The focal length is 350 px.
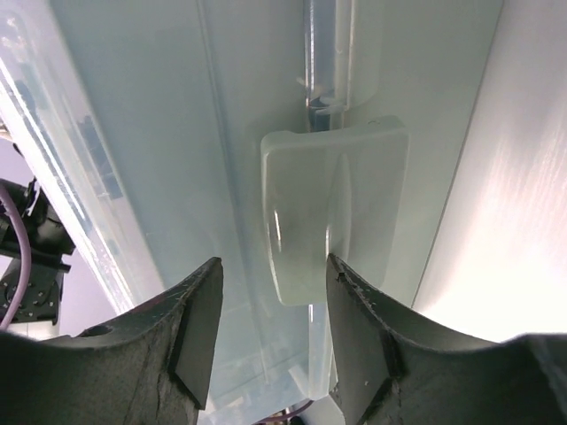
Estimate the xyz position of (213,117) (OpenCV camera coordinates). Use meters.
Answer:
(-0.027, -0.037, 0.131)

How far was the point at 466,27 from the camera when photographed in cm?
15.9

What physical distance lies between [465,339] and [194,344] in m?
0.07

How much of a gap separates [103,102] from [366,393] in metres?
0.12

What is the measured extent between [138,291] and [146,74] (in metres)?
0.09

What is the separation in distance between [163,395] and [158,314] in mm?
20

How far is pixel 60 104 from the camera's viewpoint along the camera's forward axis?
4.31 inches

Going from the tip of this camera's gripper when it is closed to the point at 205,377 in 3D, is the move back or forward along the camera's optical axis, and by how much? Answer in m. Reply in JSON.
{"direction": "back", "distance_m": 0.038}

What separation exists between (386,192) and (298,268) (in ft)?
0.17

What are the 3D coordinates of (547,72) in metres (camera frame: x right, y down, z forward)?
(0.121, -0.066, 0.158)

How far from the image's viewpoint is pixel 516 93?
0.564 feet

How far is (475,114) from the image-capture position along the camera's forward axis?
195mm

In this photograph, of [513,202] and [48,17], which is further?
[513,202]

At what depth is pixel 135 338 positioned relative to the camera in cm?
6.4

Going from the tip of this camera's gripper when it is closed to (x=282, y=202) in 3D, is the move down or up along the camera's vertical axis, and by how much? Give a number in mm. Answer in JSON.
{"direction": "up", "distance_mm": 25}

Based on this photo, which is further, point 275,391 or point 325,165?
point 275,391

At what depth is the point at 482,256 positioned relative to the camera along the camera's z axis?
0.23m

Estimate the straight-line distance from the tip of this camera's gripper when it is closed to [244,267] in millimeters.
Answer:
34

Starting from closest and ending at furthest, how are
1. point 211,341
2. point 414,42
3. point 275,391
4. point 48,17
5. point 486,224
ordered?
point 48,17, point 211,341, point 414,42, point 486,224, point 275,391

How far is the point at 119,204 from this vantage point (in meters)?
0.13

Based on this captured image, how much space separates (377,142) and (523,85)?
97mm

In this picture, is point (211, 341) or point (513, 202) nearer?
point (211, 341)

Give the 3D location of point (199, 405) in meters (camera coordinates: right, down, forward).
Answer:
(-0.025, 0.057, 0.102)

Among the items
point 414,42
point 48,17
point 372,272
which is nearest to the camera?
point 48,17

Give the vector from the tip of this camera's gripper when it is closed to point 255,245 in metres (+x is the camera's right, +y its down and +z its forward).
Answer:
(-0.010, -0.005, 0.022)

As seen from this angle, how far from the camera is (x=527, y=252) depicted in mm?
199

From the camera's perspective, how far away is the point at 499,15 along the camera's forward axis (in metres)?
0.16
